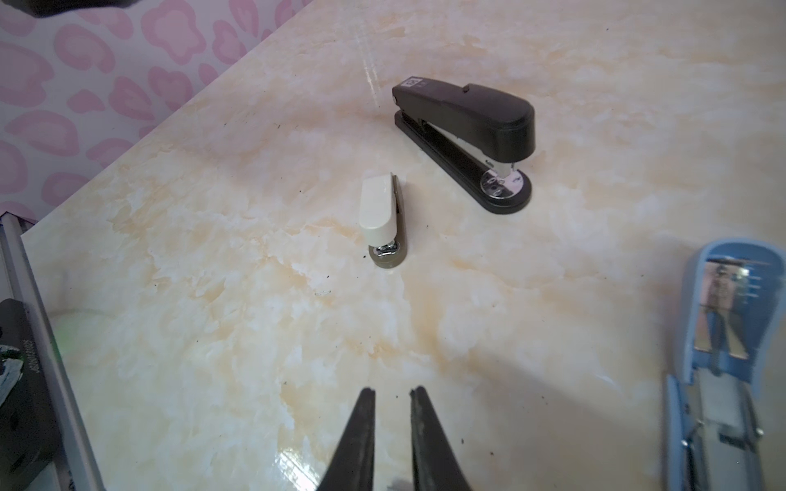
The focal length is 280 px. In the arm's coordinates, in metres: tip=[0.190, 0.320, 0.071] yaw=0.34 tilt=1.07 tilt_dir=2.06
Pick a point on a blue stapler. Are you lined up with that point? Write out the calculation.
Blue stapler: at (700, 397)
Where the gripper would land if it went straight down: (420, 415)
Error right in the image ~ 0.119 m
Error up in the image ~ 0.003 m
Image right, in the arm's axes = (cos(yaw), sin(yaw)) = (cos(0.34), sin(0.34)) = (0.943, 0.333)
Image up, in the arm's axes = (-sin(yaw), cos(yaw)) = (-0.333, 0.943)
Move = error right * image right + error up * image up = 0.119 * (0.943, 0.333) + 0.003 * (-0.333, 0.943) = (0.111, 0.042) m
Goal = tip + move = (0.190, 0.320) + (0.111, 0.042) = (0.301, 0.362) m
Length of the move = sqrt(0.111**2 + 0.042**2) = 0.119 m
Lined up (within 0.02 m)? 0.119 >= 0.02, so no
